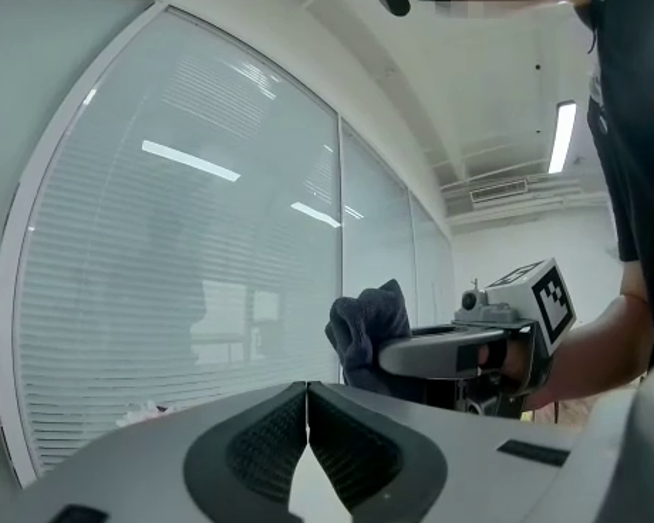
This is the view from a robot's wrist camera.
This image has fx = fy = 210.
Q: please estimate depth for the cloth at column 371, row 324
A: 14.2 cm
Q: Are the camera and the spot at pixel column 221, row 213 more than 35 cm apart?
A: yes
Q: Which is closest to the camera between the spot at pixel column 125, row 383 and the spot at pixel column 297, row 250?
A: the spot at pixel column 125, row 383
Q: Report the point-to-point distance between the spot at pixel column 246, row 300 and the cloth at column 371, row 324.
A: 54.0 cm
Q: Tell me the distance from the camera to the spot at pixel column 377, row 154.
A: 147.8 cm
